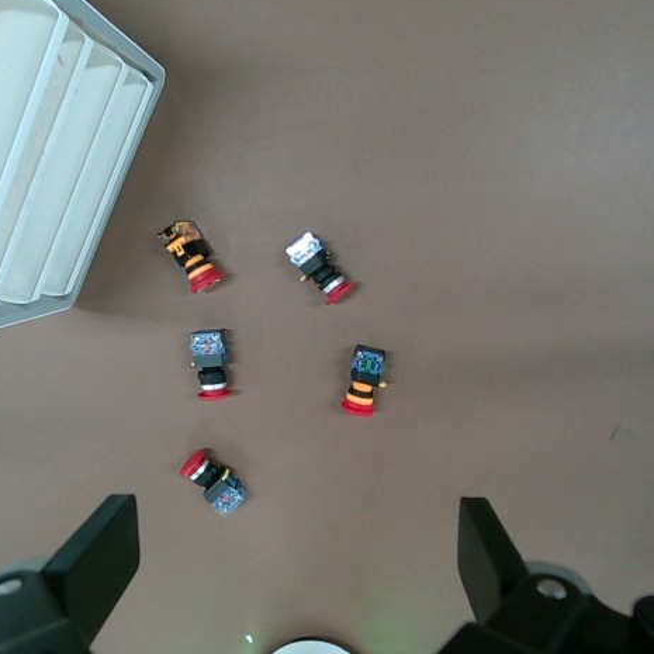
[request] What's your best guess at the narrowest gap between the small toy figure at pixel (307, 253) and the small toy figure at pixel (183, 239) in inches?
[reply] 3.1 inches
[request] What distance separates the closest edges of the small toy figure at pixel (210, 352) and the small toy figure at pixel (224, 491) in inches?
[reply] 2.7 inches
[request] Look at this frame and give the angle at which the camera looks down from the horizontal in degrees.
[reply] 80 degrees
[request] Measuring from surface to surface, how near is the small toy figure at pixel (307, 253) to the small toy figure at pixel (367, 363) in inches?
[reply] 2.2 inches
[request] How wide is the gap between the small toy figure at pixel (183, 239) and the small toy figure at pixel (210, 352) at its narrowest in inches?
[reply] 1.8 inches
